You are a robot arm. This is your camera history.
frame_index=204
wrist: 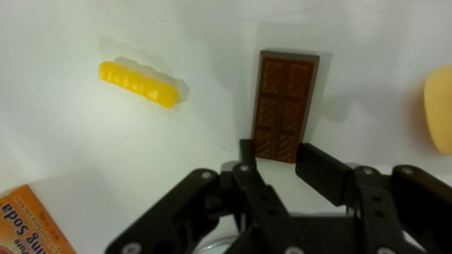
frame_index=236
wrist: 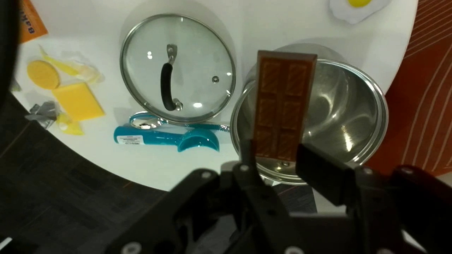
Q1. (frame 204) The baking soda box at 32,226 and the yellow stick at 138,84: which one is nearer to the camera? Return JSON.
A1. {"result": "yellow stick"}

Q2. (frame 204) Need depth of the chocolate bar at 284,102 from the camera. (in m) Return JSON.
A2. {"result_m": 0.148}

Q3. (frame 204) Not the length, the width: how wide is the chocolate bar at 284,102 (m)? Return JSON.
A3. {"result_m": 0.030}

